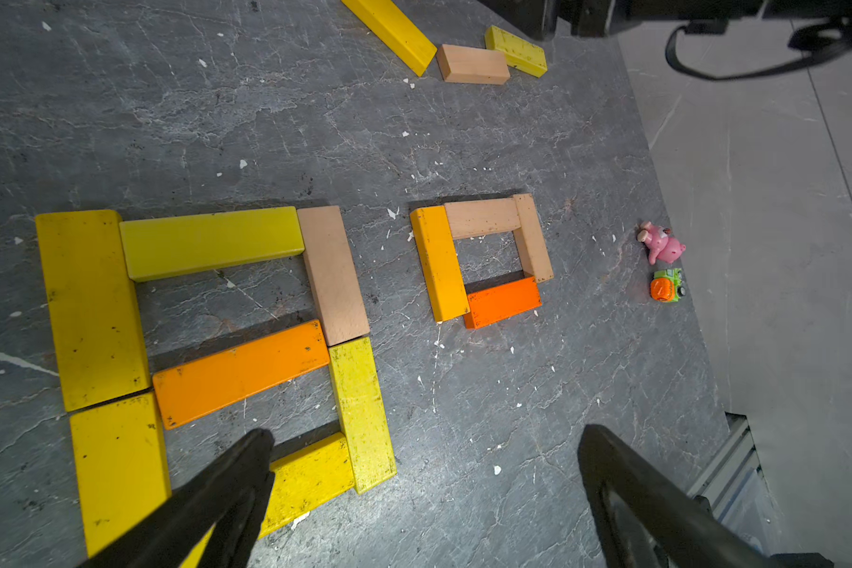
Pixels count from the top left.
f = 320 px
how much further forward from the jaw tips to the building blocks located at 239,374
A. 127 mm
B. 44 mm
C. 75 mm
C. 75 mm
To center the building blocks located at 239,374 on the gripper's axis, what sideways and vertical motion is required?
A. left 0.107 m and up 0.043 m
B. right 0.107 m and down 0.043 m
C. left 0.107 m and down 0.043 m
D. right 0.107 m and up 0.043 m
C. left 0.107 m and down 0.043 m
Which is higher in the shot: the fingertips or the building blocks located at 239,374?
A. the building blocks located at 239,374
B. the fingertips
A. the building blocks located at 239,374
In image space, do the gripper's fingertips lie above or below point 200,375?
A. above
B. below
B. below
